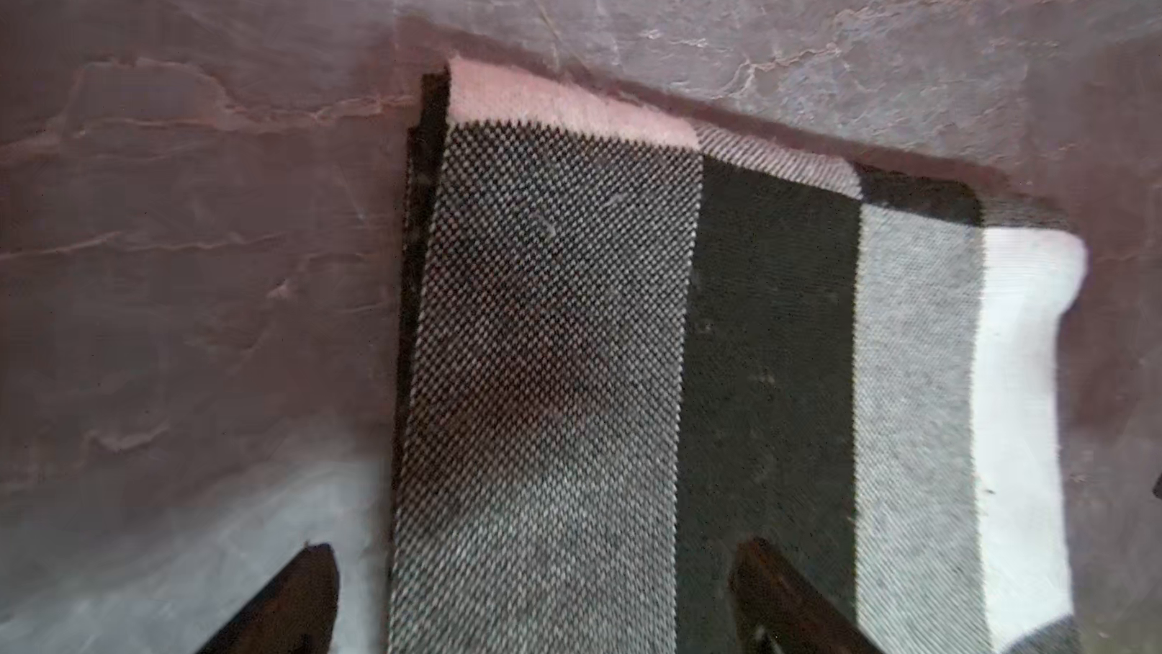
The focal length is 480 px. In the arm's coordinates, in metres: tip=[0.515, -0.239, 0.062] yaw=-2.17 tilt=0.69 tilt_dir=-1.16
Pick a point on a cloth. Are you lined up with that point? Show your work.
Cloth: at (729, 337)
Where the gripper would land, going straight down: (493, 519)
Offset right in the image: about 0.076 m
Offset up in the image: about 0.042 m
Image right, in the arm's axes = (cos(yaw), sin(yaw)) = (cos(-2.17), sin(-2.17)) = (-0.564, -0.826)
Image up, in the arm's axes = (-sin(yaw), cos(yaw)) = (0.826, -0.564)
Move = offset right * image right + offset up * image up = 0.076 * (-0.564, -0.826) + 0.042 * (0.826, -0.564) = (-0.008, -0.086) m
Goal = tip + move = (0.515, -0.239) + (-0.008, -0.086) = (0.507, -0.325) m
Length of the move = sqrt((-0.008)^2 + (-0.086)^2) = 0.086 m
Lined up (within 0.02 m)? 0.086 >= 0.02, so no
